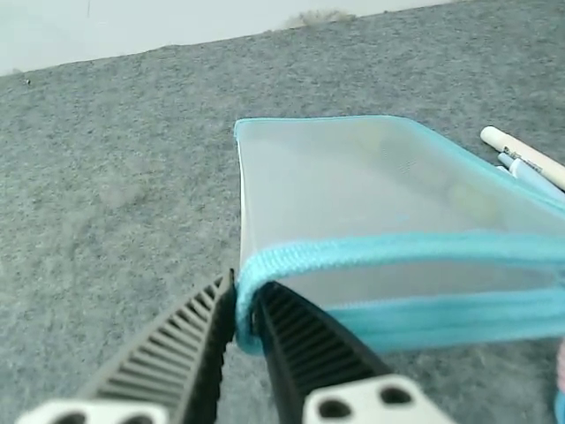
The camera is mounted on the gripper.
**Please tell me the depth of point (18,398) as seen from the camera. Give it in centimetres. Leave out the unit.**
19.6

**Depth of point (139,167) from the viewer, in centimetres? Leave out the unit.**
27.8

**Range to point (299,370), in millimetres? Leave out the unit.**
85

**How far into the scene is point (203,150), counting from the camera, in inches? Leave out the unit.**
11.0

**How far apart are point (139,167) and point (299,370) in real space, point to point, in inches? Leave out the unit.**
9.0

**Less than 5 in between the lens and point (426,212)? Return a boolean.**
False

